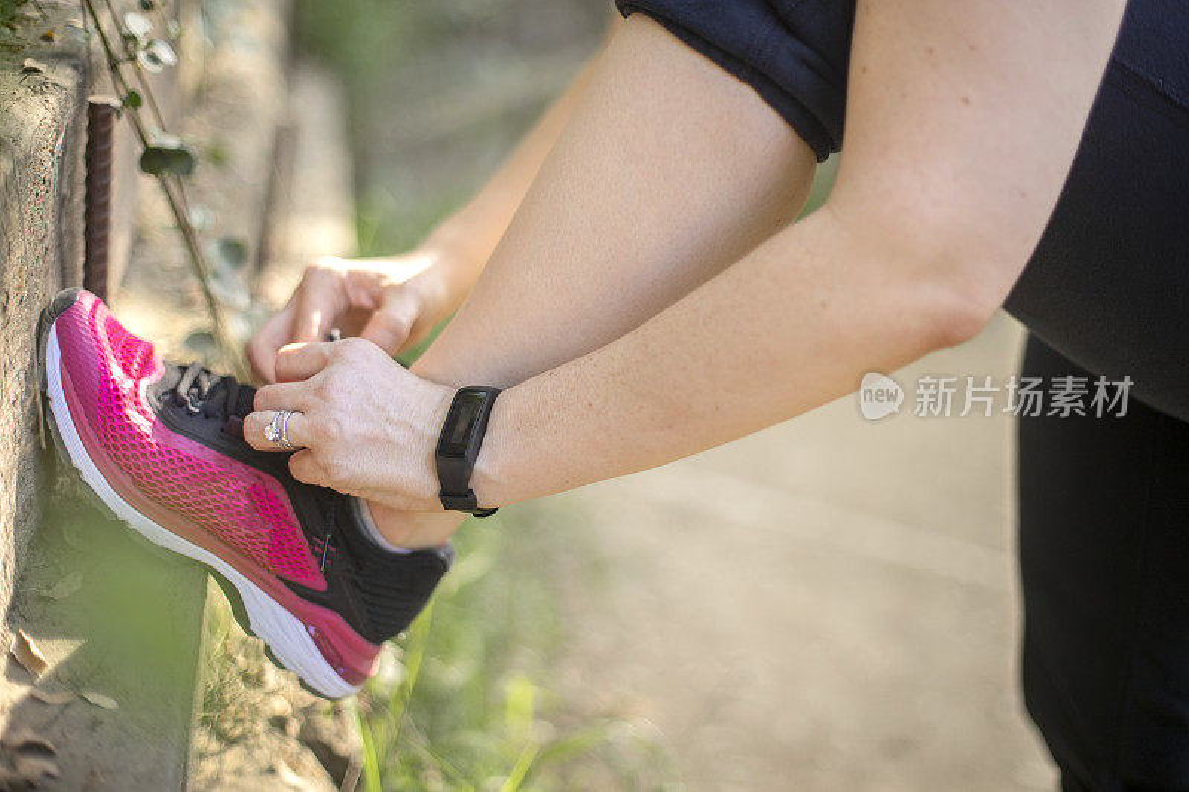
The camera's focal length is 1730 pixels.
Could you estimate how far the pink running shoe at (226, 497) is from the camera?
97.6cm

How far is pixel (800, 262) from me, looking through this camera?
83.1cm

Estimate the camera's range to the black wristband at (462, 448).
91.0cm

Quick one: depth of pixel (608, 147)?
92.2cm

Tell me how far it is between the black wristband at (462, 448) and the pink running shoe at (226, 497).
15.6cm

